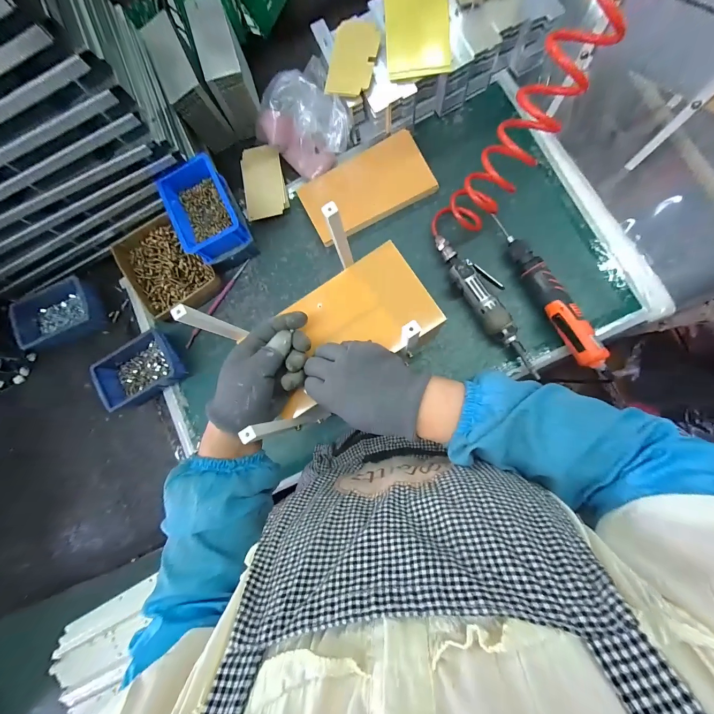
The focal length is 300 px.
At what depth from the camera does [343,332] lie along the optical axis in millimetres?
373

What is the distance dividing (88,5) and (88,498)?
2.510ft

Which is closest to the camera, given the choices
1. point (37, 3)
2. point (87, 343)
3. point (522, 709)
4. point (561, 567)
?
point (522, 709)

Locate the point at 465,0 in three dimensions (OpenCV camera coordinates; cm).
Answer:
(17.2, -56.7, 48.3)

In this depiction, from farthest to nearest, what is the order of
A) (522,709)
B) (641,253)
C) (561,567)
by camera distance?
(641,253) > (561,567) > (522,709)

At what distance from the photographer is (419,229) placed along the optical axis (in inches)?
21.68

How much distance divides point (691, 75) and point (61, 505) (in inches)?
49.96

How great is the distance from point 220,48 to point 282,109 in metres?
0.133

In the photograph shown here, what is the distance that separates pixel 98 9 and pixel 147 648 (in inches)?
29.56

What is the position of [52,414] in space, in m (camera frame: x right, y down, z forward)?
(-0.770, 0.146, 0.769)

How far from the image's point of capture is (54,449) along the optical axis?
0.838 meters

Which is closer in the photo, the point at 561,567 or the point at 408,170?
the point at 561,567

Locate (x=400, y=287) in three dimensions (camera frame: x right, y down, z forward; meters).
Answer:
(0.052, -0.083, 0.362)

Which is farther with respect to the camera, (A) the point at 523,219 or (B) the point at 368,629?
(A) the point at 523,219

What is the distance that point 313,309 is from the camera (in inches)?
14.54

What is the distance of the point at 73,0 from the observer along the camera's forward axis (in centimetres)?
35.6

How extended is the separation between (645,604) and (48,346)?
0.919 metres

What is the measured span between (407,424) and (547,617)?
147 mm

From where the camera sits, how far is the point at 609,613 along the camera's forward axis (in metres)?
0.145

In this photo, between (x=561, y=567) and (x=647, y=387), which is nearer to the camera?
(x=561, y=567)

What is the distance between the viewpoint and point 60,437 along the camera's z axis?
2.731ft

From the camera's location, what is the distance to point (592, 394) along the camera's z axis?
1.073 meters

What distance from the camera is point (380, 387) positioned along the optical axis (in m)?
0.276
